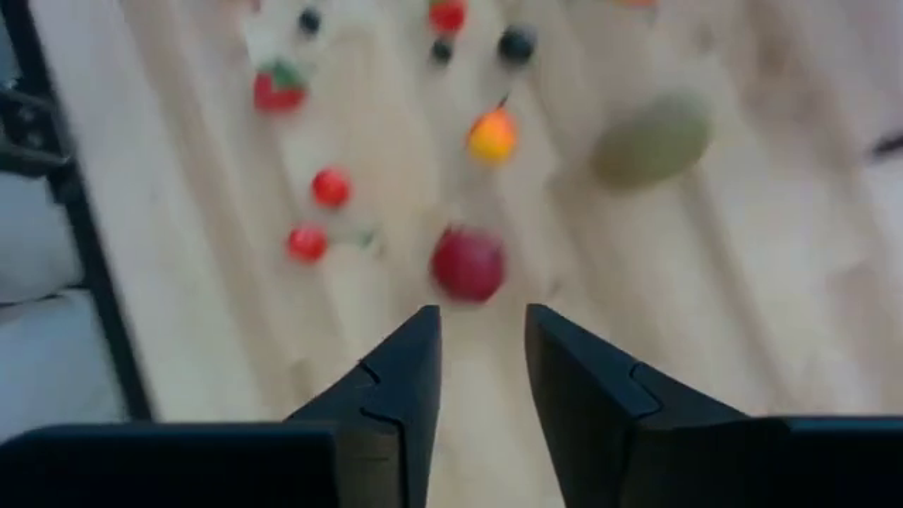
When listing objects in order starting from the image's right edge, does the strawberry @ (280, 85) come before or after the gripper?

After

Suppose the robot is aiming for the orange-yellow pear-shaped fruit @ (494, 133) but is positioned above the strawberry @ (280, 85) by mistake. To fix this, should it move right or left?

Right

